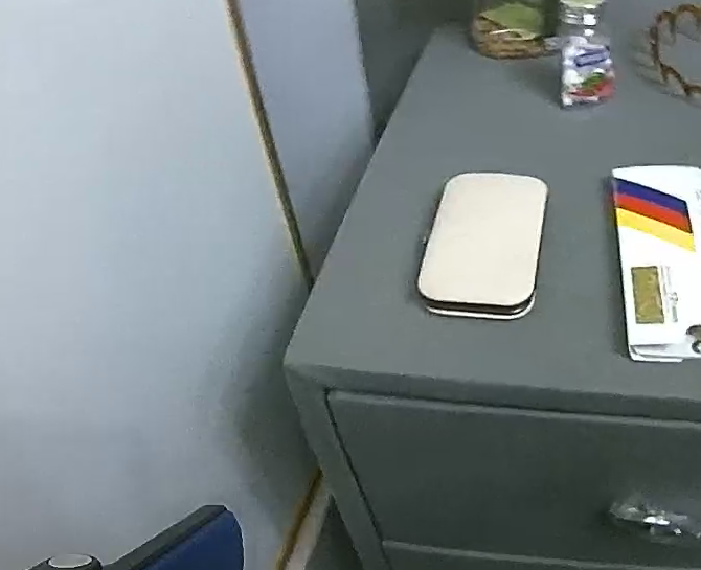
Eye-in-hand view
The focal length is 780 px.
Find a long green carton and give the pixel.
The camera can't see the long green carton from here.

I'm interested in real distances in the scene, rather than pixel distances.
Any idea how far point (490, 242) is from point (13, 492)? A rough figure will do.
0.41 meters

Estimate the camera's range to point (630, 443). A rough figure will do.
0.55 meters

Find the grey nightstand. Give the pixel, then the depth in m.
(693, 384), 0.51 meters

